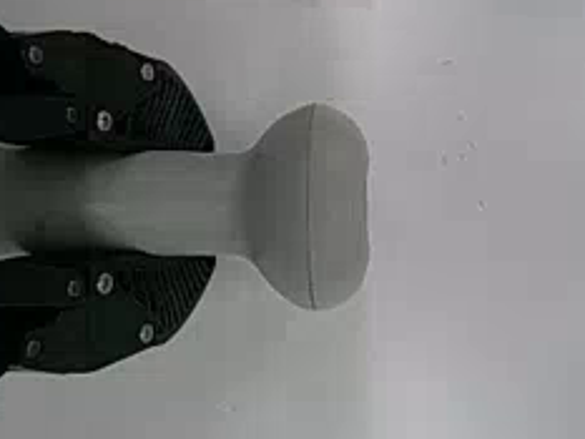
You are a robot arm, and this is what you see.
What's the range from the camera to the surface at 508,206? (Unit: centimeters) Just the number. 31.5
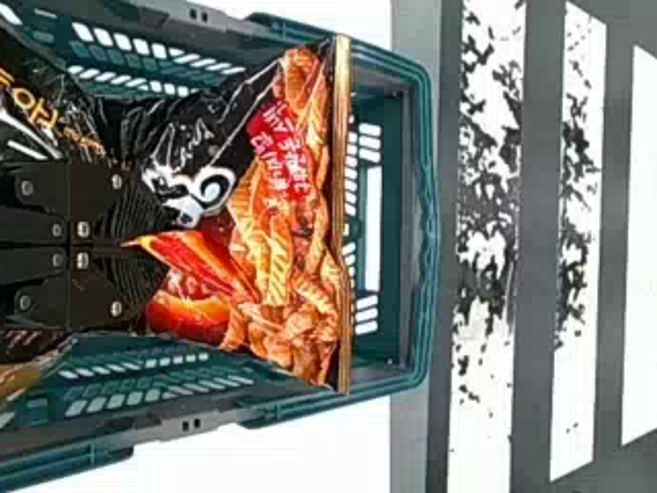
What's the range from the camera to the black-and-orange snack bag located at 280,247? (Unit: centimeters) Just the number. 21.9
